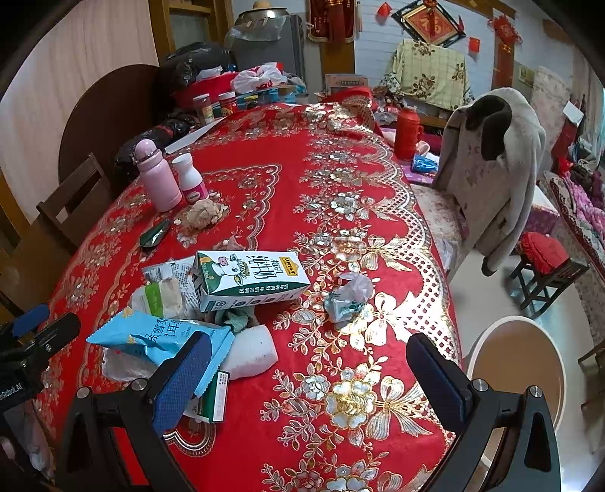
<question>Work out how far the point at (256,313) is from the camera's viewpoint. Use mm.</question>
<answer>271 mm</answer>
<question>Report the depth value at the coat-draped chair. Use mm.</question>
<answer>496 mm</answer>
<question>Looking at this photo, is the point at (480,265) or the point at (417,414) farther from where the picture was taken?</question>
<answer>the point at (480,265)</answer>
